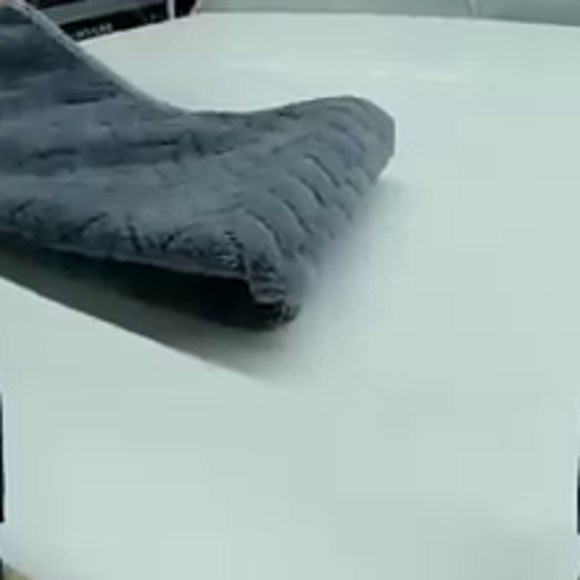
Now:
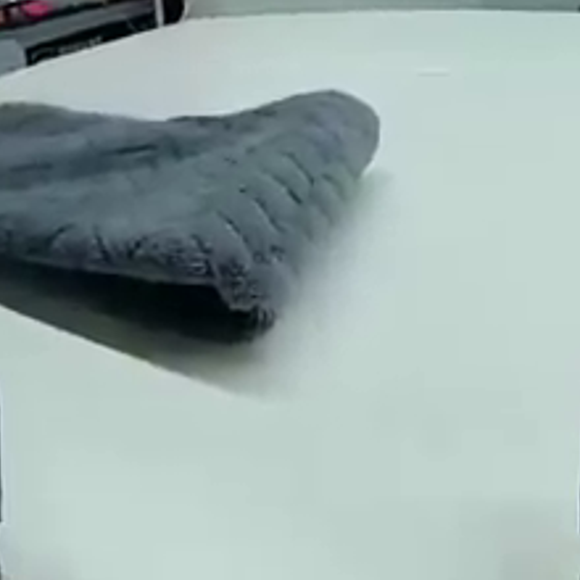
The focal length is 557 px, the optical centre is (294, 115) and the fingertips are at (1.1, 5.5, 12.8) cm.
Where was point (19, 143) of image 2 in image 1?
[41, 128]
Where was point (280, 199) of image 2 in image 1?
[307, 200]
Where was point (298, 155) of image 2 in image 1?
[323, 158]
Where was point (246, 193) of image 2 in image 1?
[275, 193]
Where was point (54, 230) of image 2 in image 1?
[85, 219]
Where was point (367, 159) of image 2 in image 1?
[383, 164]
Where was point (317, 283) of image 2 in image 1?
[336, 280]
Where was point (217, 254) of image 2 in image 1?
[249, 250]
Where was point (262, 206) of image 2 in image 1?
[290, 207]
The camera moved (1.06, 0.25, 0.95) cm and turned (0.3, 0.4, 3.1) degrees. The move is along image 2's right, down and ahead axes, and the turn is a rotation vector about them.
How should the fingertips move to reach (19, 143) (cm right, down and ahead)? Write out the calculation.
In image 1: (41, 128)
Lens distortion: too large to triangulate
Estimated depth ≈ 30.6 cm
Right of the camera ≈ -16.5 cm
Down from the camera ≈ 1.7 cm
Offset = (right, down, depth) − fingertips = (-16.5, 1.7, 30.6) − (1.1, 5.5, 12.8) = (-17.6, -3.8, 17.8) cm
Would the fingertips close on that exact spot? no
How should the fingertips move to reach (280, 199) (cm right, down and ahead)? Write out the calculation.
In image 1: (307, 200)
Lens distortion: small
Without the rotation = (307, 200) rotated by (-0.3, -0.4, -3.1) degrees = (308, 202)
Parallax in x = 308 − 280 = 28 px
Pixels from centre = 308 − 294 = 14 px
Depth = (focal length × move right − pixels from centre × move ahead) / parallax = (557 × 1.06 − 14 × 0.95) / 28 = (590.42 − 13.3) / 28 = 577.12 / 28 = 20.6 cm
Right of the camera = (x − centre x) × depth / focal length = (280 − 294) × 20.6 / 557 = -0.5 cm
Down from the camera = (y − centre y) × depth / focal length = (199 − 115) × 20.6 / 557 = 3.1 cm
Offset = (right, down, depth) − fingertips = (-0.5, 3.1, 20.6) − (1.1, 5.5, 12.8) = (-1.6, -2.4, 7.8) cm
Would the fingertips close on that exact spot? no
